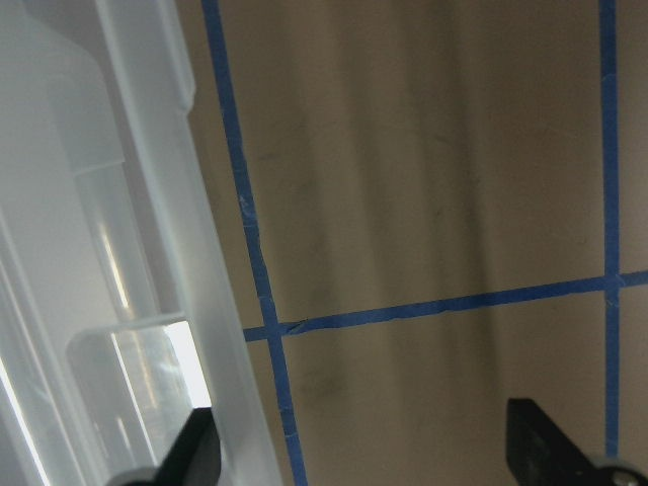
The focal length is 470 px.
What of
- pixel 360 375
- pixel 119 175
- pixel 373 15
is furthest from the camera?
pixel 360 375

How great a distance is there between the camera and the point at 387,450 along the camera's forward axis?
0.36 meters

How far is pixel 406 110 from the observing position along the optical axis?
29.7 centimetres

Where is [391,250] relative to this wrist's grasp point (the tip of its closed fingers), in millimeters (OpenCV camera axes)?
(32, -53, 159)

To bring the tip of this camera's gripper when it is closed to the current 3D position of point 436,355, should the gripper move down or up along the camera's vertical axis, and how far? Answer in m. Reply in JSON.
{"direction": "down", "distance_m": 0.023}

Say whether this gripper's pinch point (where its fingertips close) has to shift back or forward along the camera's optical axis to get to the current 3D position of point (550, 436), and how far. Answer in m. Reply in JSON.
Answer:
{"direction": "back", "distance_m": 0.040}

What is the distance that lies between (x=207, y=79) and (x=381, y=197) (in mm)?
133

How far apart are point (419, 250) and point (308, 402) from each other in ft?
0.46

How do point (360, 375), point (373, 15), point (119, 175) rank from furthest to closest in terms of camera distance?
1. point (360, 375)
2. point (119, 175)
3. point (373, 15)

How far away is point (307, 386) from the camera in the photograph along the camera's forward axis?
343mm

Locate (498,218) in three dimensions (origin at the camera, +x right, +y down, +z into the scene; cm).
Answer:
(11.5, -1.7, 31.4)

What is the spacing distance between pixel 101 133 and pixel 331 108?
0.481 feet

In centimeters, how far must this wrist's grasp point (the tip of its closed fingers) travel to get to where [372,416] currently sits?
20.4

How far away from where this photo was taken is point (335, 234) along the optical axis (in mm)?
316

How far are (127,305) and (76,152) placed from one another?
10.6cm

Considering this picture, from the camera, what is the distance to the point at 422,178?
1.009ft

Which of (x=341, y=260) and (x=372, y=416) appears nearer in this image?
(x=341, y=260)

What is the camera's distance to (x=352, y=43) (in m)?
0.29

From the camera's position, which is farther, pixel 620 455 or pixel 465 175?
pixel 620 455

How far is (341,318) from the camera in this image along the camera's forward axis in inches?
13.03

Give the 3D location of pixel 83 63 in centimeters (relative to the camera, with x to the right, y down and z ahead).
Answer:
(-14.9, -11.1, 28.9)

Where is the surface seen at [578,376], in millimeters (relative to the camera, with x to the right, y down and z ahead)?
(184, 97, 342)

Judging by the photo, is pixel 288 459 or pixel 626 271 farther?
pixel 288 459

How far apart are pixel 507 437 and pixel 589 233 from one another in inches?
8.64

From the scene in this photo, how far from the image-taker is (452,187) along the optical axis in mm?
309

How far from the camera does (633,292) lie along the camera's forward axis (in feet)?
1.07
